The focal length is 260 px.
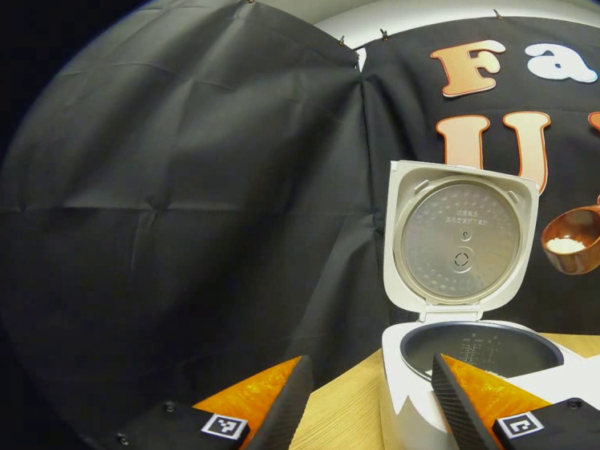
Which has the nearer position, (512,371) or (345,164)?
(512,371)

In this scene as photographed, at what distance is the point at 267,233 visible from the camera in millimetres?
663

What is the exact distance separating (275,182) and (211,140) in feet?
0.709

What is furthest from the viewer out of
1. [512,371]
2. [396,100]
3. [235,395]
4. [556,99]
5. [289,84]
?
[396,100]

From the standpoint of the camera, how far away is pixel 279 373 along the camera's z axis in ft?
0.378

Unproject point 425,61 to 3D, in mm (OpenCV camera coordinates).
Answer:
(429, -773, 745)

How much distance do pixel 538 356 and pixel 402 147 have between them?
2.792 ft

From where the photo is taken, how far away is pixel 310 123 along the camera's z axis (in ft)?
2.547

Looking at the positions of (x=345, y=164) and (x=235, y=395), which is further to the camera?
(x=345, y=164)

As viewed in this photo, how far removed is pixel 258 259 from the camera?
2.112 ft

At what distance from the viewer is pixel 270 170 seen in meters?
0.669

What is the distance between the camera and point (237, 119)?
0.618 metres

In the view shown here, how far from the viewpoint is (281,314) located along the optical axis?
0.656 m

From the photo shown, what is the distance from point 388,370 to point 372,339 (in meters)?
0.639

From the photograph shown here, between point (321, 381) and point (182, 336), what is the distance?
0.454m

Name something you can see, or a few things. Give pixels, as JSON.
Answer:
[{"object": "wooden spoon", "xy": [578, 234]}, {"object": "white rice cooker", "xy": [430, 427]}]

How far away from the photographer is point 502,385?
0.067m

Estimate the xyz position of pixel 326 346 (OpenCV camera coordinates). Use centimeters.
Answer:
(6.4, 41.3, 69.5)
